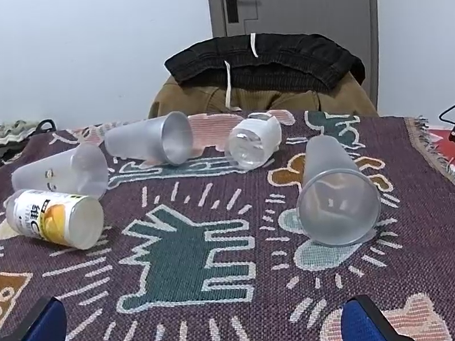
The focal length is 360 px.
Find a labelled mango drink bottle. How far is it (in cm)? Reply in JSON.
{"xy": [57, 218], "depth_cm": 37.6}
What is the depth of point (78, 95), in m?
1.950
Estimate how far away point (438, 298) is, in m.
0.259
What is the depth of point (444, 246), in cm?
31.6
